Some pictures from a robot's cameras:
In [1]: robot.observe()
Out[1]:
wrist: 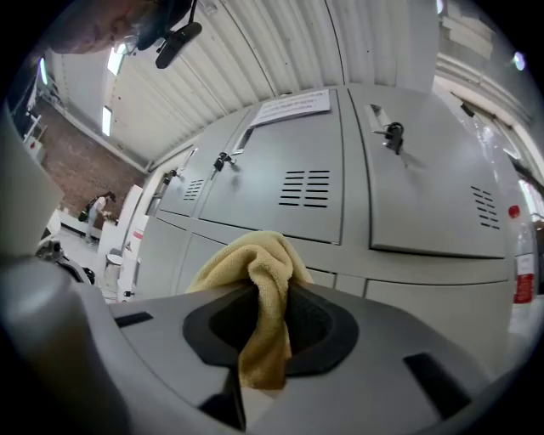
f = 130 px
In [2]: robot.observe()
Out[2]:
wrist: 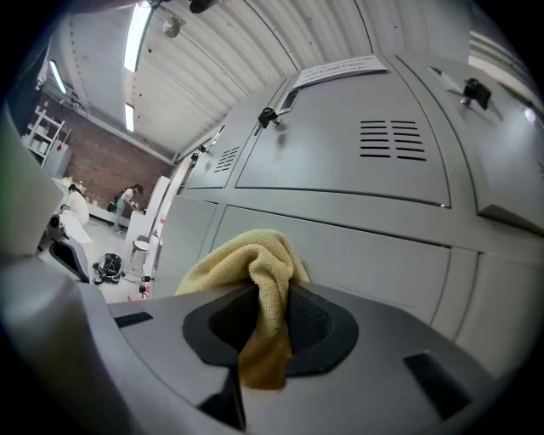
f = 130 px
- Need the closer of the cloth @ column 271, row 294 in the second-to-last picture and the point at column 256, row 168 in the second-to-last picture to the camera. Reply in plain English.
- The cloth @ column 271, row 294 in the second-to-last picture, it seems.
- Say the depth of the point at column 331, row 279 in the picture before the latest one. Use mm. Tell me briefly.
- Roughly 120 mm.
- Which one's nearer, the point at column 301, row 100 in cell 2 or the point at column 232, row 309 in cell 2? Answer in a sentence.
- The point at column 232, row 309 in cell 2 is closer.
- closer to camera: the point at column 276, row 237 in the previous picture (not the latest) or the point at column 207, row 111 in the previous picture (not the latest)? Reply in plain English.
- Looks like the point at column 276, row 237 in the previous picture (not the latest).
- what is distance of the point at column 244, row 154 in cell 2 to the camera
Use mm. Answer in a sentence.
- It's about 231 mm away.
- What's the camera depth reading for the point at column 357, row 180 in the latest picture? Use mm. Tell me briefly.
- Maybe 103 mm.
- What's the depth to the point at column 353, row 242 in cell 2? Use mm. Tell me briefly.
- Around 91 mm.
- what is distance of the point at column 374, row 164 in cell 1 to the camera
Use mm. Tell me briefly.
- Looks like 141 mm.
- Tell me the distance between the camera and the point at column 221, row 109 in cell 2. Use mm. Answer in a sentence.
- I'd say 1640 mm.
